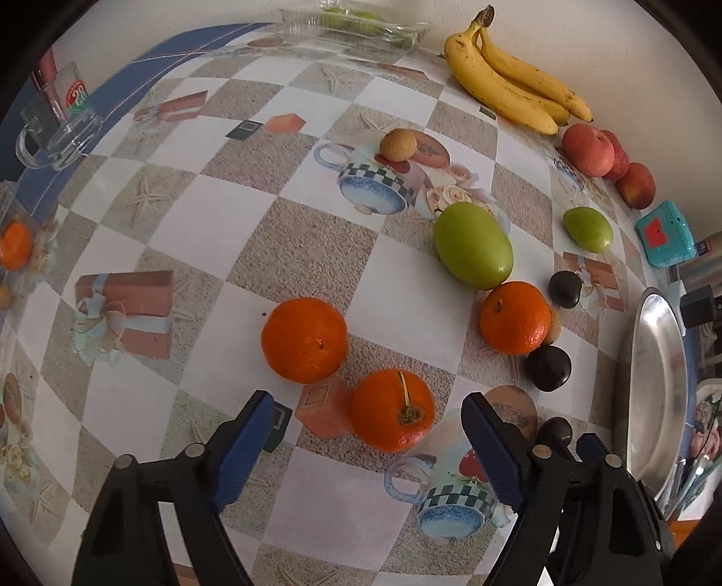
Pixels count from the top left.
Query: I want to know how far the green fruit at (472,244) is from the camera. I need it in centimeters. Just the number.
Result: 12.7
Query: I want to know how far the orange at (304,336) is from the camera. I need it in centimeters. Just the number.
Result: 10.2
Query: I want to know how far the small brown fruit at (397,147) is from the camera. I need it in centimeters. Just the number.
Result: 15.8
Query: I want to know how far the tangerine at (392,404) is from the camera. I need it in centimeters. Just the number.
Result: 10.2
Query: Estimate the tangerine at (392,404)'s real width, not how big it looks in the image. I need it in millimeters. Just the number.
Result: 35
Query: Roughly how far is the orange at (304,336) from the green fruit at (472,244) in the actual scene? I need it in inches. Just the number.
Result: 3.6
